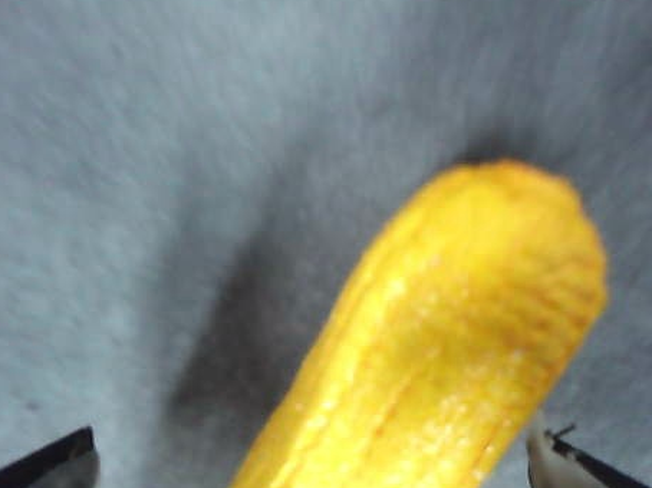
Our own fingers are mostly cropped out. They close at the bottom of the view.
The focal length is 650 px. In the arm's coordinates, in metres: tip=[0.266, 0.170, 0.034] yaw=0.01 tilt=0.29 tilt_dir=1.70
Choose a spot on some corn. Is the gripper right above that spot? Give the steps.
Corn: at (401, 438)
Spot straight below the gripper: (324, 476)
Offset right in the image ~ 0.014 m
Offset up in the image ~ 0.010 m
Image right, in the arm's axes = (cos(yaw), sin(yaw)) = (cos(0.01), sin(0.01)) = (1.000, 0.010)
Image up, in the arm's axes = (-sin(yaw), cos(yaw)) = (-0.010, 1.000)
Move = offset right * image right + offset up * image up = 0.014 * (1.000, 0.010) + 0.010 * (-0.010, 1.000) = (0.014, 0.010) m
Goal = tip + move = (0.266, 0.170) + (0.014, 0.010) = (0.280, 0.180) m
Length of the move = sqrt(0.014**2 + 0.010**2) = 0.017 m
Lined up (within 0.02 m)? 0.017 < 0.02, so yes
